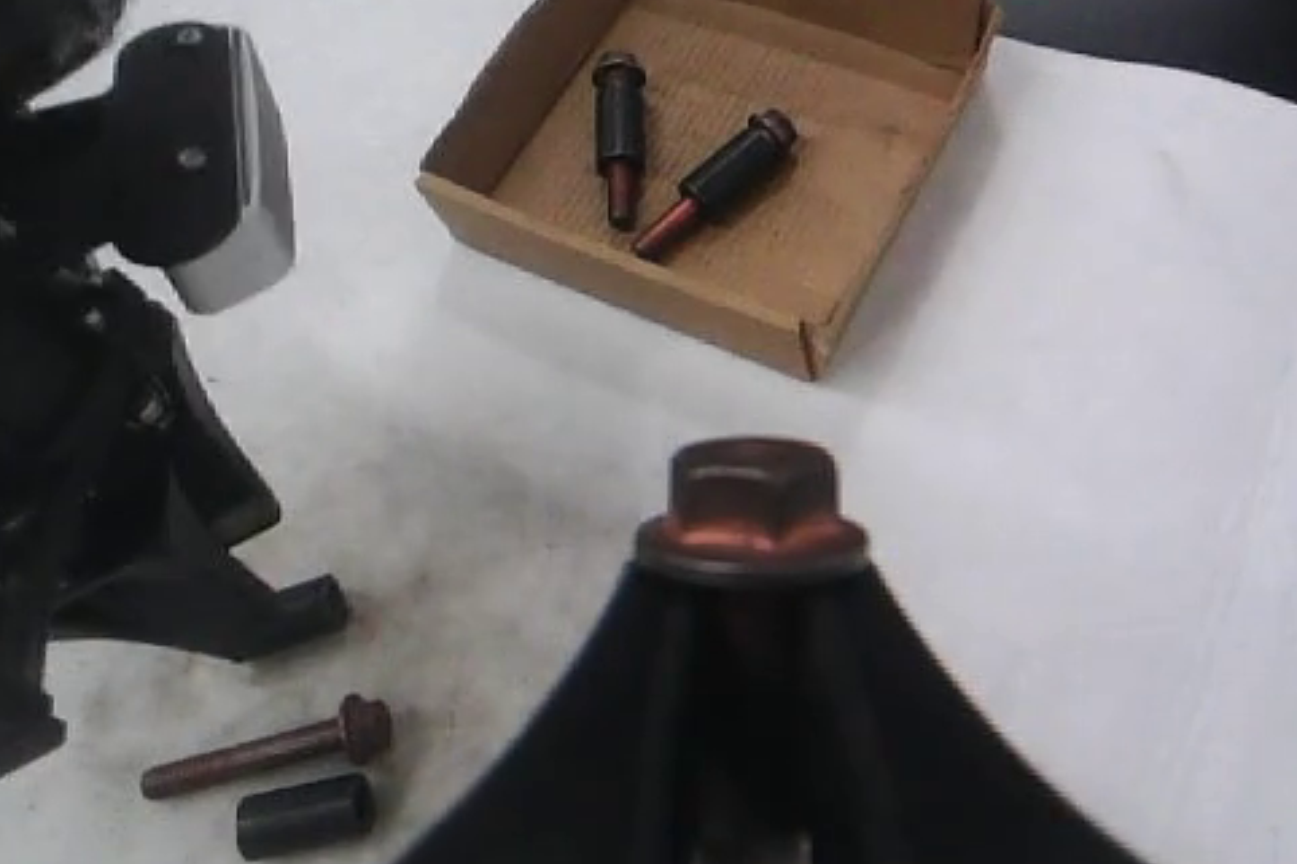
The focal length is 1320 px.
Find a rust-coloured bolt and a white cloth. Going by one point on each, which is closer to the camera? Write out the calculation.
Rust-coloured bolt: at (361, 728), depth ≈ 38.7 cm
White cloth: at (1236, 375), depth ≈ 42.8 cm
Depths: 38.7 < 42.8
Closer to the camera: rust-coloured bolt
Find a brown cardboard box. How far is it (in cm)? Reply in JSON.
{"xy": [752, 14], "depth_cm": 53.2}
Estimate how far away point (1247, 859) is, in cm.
35.5
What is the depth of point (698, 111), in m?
0.51
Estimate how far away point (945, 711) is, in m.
0.09
